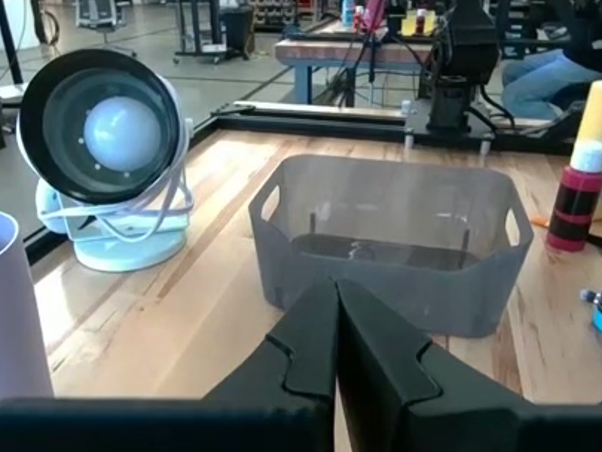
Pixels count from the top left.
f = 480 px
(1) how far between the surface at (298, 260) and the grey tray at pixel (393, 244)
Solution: approx. 15.2 cm
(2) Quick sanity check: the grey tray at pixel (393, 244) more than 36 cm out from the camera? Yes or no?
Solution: yes
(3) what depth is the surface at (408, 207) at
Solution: approx. 45.2 cm
